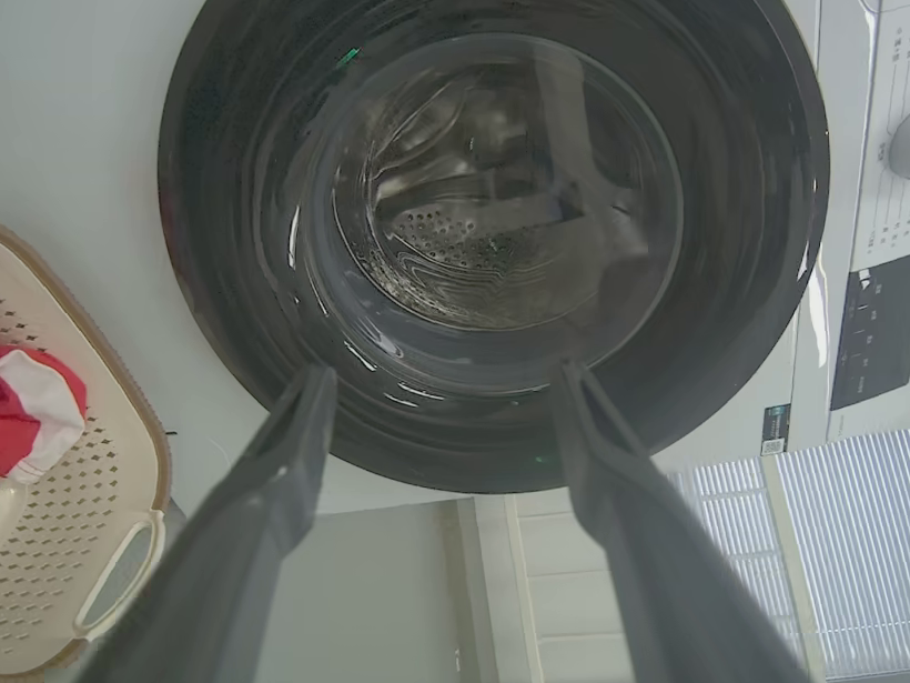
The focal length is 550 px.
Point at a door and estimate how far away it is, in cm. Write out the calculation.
Pixel: (226, 234)
Edge pixels: (164, 226), (823, 226)
Span in the image = 823 - 164 = 659 px
True span ≈ 49.2 cm
Depth = focal length × true span / span in the image = 550 × 49.2 / 659 = 41.1 cm
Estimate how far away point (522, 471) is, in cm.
52.9
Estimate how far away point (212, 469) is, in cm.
62.7
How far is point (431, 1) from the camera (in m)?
0.35
